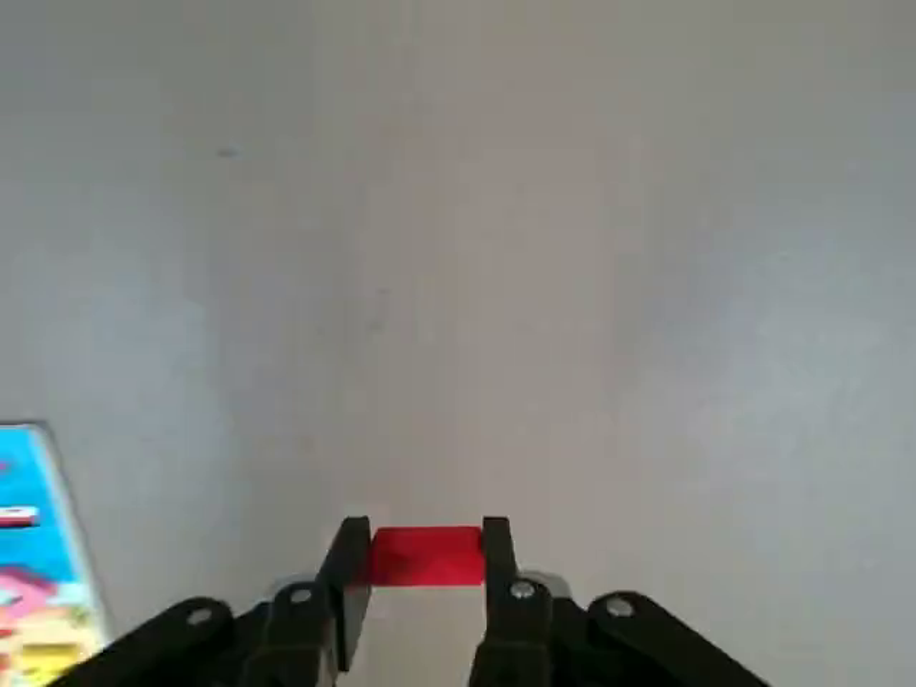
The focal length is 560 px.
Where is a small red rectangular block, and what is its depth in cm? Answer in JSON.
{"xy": [411, 557], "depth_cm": 14.8}
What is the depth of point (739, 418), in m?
0.26
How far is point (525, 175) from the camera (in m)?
0.24
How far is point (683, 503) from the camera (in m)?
0.28
